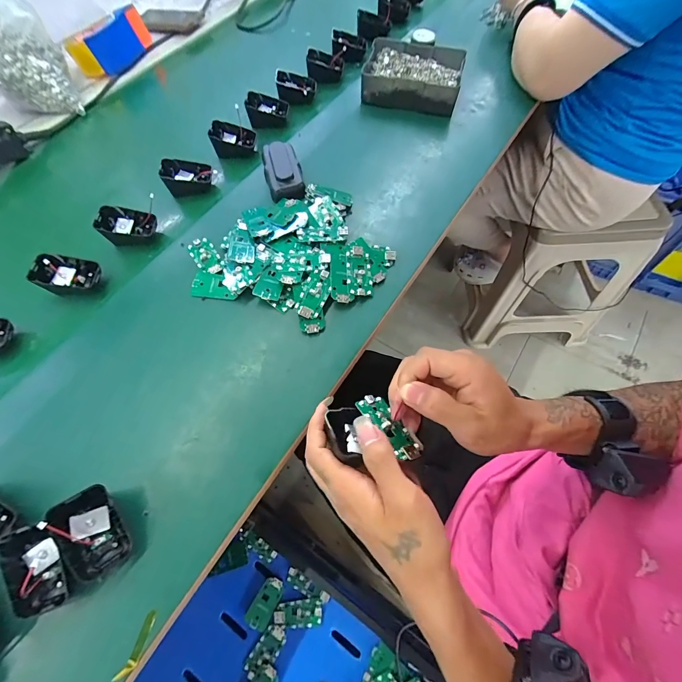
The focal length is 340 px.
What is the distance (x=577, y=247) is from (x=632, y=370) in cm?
56.2

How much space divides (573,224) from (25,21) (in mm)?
1063

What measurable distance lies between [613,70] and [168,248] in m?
0.739

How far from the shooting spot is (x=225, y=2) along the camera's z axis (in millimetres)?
861

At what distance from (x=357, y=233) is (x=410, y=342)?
0.794 meters

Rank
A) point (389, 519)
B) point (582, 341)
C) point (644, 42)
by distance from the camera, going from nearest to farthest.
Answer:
point (389, 519)
point (644, 42)
point (582, 341)

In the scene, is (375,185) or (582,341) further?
(582,341)

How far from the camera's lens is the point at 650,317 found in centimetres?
115.5

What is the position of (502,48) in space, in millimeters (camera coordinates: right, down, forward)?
(321, -581, 669)

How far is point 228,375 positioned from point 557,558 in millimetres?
390

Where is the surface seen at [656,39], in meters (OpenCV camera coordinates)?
(0.454, -0.434, 0.484)

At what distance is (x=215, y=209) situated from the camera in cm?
49.7

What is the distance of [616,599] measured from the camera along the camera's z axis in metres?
0.285

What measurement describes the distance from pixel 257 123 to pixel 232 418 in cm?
49.8

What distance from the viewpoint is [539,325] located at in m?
1.040

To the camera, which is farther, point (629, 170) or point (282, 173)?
point (629, 170)

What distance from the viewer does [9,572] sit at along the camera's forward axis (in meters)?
0.277

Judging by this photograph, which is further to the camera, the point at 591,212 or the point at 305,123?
the point at 591,212

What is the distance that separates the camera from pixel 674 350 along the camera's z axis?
1.097 m

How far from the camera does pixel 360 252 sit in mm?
424

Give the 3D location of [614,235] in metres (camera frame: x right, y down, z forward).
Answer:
(0.628, -0.243, 0.773)

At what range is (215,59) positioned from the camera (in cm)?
79.3

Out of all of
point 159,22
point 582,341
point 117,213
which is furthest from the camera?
point 582,341
